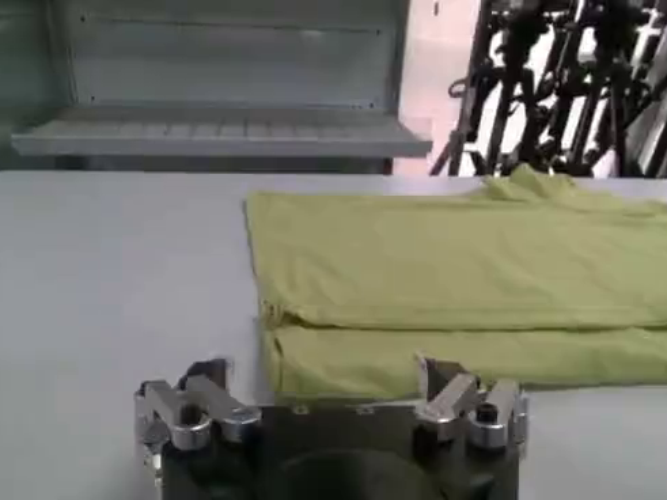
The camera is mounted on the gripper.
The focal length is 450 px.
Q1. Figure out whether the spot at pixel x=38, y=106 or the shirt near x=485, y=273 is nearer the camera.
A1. Going with the shirt near x=485, y=273.

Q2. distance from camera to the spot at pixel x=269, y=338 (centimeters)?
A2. That's 27 cm.

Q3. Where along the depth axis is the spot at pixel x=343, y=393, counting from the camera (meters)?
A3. 0.24 m, roughly.

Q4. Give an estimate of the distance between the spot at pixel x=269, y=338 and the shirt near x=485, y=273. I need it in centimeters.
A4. About 19 cm, straight-line.

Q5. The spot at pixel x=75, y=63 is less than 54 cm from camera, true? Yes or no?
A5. No.

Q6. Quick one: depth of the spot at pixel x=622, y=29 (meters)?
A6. The depth is 1.18 m.

